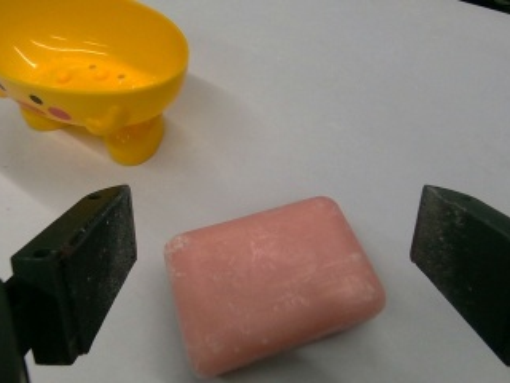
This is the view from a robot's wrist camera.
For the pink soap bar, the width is 52 mm.
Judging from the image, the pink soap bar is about 74 mm long.
